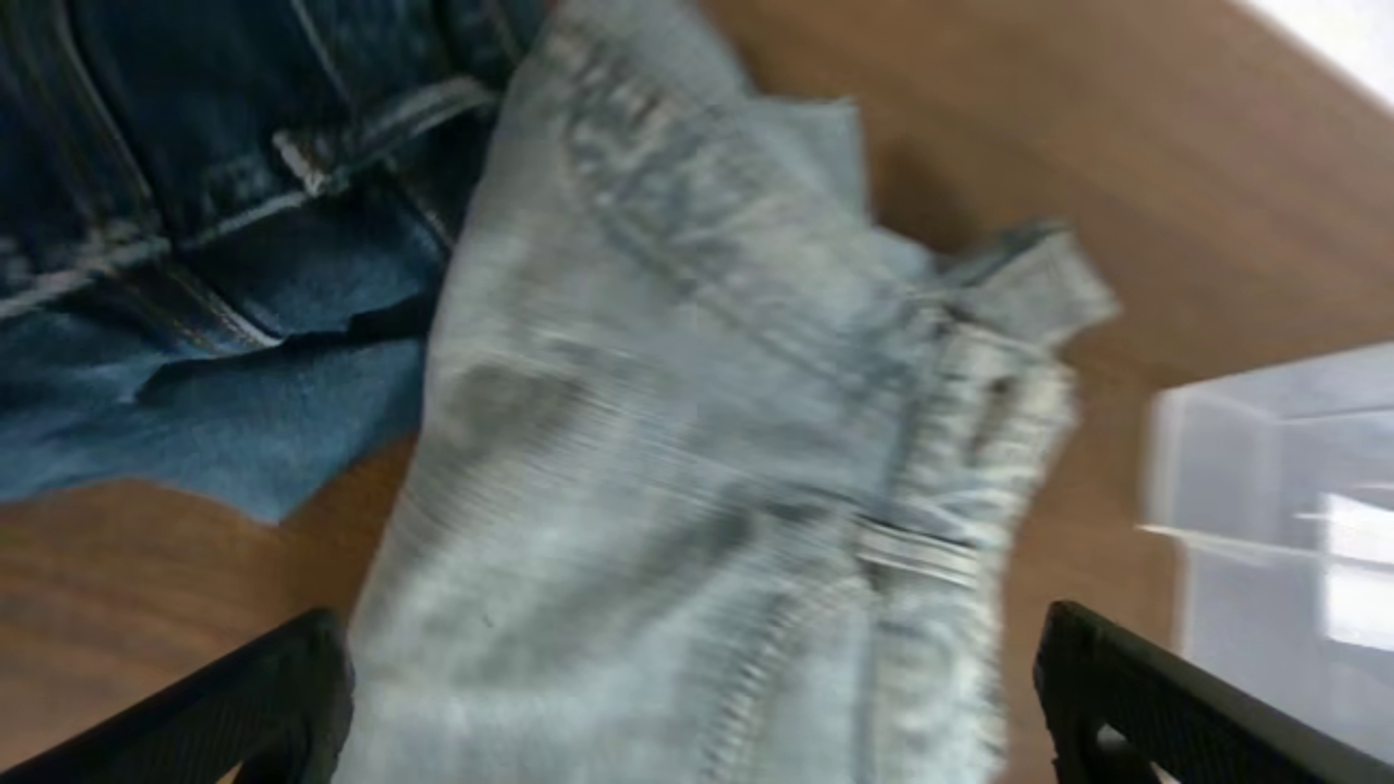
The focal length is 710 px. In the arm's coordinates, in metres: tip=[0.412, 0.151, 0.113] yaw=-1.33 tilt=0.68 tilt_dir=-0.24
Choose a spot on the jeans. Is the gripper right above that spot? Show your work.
Jeans: pixel (752, 414)
Going straight down, the gripper lands at: (571, 573)
Gap right in the picture ≈ 0.051 m
Gap up in the picture ≈ 0.042 m
Picture right, in the arm's axes = (cos(yaw), sin(yaw)) = (cos(-1.33), sin(-1.33)) = (0.238, -0.971)
Picture up, in the arm's axes = (-sin(yaw), cos(yaw)) = (0.971, 0.238)
Move = gap right · picture right + gap up · picture up = 0.051 · (0.238, -0.971) + 0.042 · (0.971, 0.238) = (0.053, -0.040) m
New position = tip + move = (0.412, 0.151) + (0.053, -0.040) = (0.465, 0.111) m
Distance to move = √(0.053² + (-0.040)²) = 0.066 m
Lined up (within 0.02 m)? 0.066 ≥ 0.02, so no
